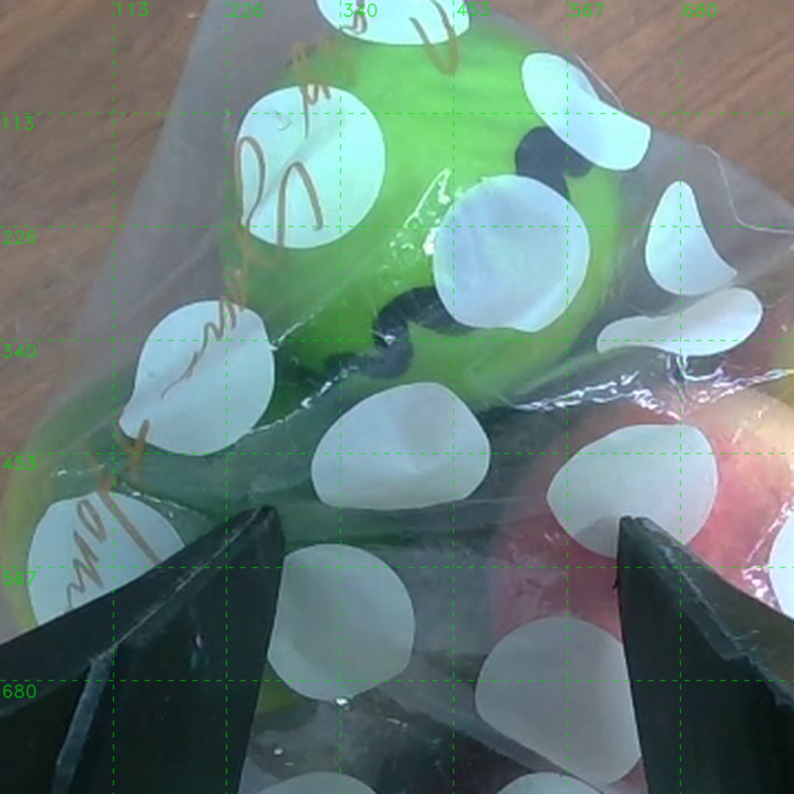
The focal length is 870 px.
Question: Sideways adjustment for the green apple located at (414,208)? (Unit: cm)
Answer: To be in line with the green apple located at (414,208), the fingertips should slide 0.5 cm left.

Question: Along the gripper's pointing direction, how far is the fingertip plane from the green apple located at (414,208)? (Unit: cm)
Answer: Moving straight along its axis, the tool tip reaches the level of the green apple located at (414,208) after 4.1 cm.

